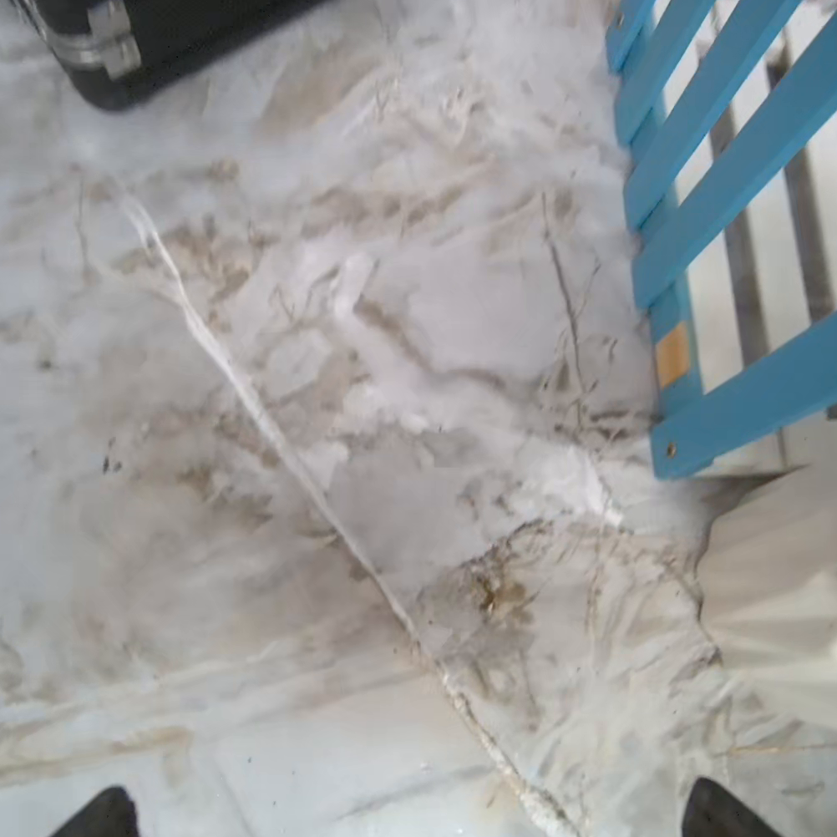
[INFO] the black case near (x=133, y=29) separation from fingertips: 26.3cm
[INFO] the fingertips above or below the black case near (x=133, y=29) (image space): below
